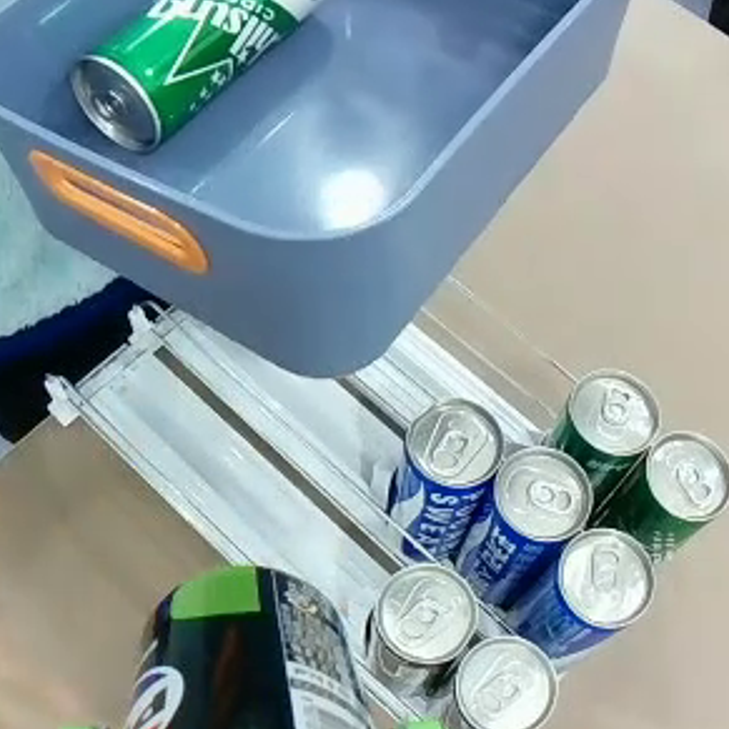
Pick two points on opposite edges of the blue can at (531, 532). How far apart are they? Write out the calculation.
Real span ≈ 4.4 cm
Opposite edges: (492, 497), (555, 554)
Span in the image = √((555 - 492)² + (554 - 497)²) = 85 px
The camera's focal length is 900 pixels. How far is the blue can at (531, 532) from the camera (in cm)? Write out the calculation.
Depth = focal length · real span / span in the image = 900 · 4.4 / 85 = 46.6 cm
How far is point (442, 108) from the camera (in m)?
0.384
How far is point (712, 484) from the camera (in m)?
0.443
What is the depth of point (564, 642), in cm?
46.5
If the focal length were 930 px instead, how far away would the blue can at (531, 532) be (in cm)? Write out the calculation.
Depth = focal length · real span / span in the image = 930 · 4.4 / 85 = 48.1 cm
